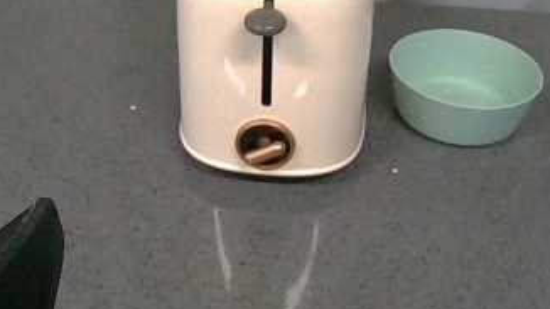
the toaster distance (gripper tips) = 11.5 inches.
